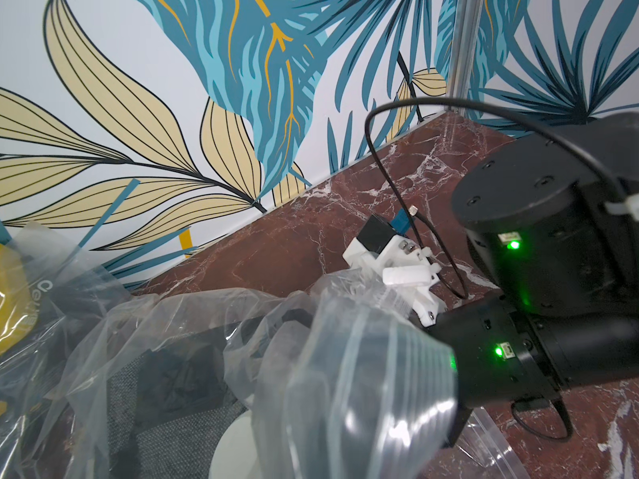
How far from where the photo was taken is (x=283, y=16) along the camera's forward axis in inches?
15.70

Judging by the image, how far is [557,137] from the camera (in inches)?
3.78

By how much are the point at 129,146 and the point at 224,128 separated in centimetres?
13.1

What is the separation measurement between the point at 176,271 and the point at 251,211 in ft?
0.546

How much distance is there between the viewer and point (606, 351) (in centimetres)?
11.6

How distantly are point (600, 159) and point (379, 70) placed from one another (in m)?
0.524

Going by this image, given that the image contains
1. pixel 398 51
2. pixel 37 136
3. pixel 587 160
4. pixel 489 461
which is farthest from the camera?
pixel 398 51

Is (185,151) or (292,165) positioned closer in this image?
(185,151)

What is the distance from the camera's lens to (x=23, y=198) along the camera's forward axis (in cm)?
36.9

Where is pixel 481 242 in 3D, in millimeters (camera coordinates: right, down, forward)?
(72, 1, 114)

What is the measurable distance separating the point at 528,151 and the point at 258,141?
1.435 ft

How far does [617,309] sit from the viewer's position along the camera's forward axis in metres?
0.106

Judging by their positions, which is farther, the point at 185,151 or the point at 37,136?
the point at 185,151

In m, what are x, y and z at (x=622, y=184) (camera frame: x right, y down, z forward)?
(0.099, -0.017, 0.080)

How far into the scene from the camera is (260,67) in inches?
16.57

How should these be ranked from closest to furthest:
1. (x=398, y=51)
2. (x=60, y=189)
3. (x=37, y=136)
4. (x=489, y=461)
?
(x=489, y=461)
(x=37, y=136)
(x=60, y=189)
(x=398, y=51)

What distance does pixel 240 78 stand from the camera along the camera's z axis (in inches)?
16.39

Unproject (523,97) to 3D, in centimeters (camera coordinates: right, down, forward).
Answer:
(42.4, -27.6, 52.6)

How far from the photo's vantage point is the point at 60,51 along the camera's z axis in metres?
0.316

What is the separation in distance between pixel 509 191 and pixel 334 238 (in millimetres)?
357

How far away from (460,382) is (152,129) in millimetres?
461

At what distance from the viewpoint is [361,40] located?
1.555 feet

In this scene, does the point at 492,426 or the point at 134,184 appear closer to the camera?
the point at 492,426
